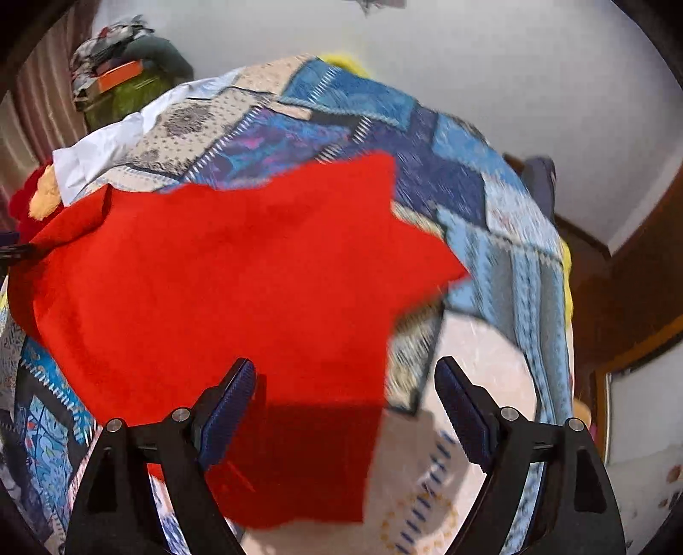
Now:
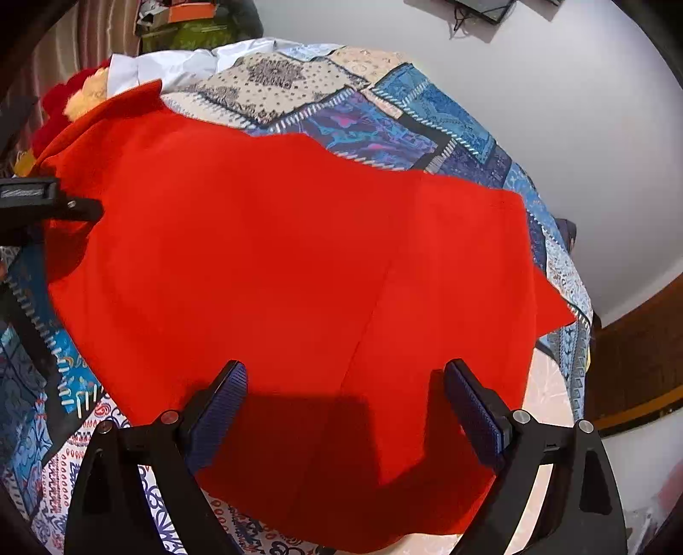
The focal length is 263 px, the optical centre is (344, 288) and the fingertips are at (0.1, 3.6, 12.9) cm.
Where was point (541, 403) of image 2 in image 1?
[473, 376]
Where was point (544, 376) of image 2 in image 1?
[472, 344]
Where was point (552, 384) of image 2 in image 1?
[486, 351]
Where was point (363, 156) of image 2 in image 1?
[256, 175]
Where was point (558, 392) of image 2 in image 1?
[497, 359]
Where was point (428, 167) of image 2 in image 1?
[319, 159]
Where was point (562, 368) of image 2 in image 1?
[519, 325]
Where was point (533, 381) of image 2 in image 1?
[458, 352]
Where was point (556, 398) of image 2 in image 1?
[494, 367]
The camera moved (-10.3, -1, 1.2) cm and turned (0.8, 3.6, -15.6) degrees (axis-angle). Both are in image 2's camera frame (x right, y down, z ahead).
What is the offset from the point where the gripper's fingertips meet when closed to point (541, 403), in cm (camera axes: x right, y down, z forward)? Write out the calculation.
In image 1: (473, 376)
Lens distortion: too large to triangulate
Estimated depth ≈ 15.7 cm
Right of the camera ≈ 16.5 cm
Down from the camera ≈ 9.6 cm
From the fingertips = (right, down, depth) - fingertips = (16.5, 9.6, 15.7) - (0.1, 3.6, 12.9) = (16.4, 6.0, 2.8) cm
Between the fingers? no
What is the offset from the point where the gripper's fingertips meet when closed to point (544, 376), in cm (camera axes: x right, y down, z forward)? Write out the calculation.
In image 1: (472, 344)
Lens distortion: too large to triangulate
Estimated depth ≈ 16.6 cm
Right of the camera ≈ 17.1 cm
Down from the camera ≈ 7.5 cm
From the fingertips = (right, down, depth) - fingertips = (17.1, 7.5, 16.6) - (0.1, 3.6, 12.9) = (17.0, 3.9, 3.7) cm
Between the fingers? no
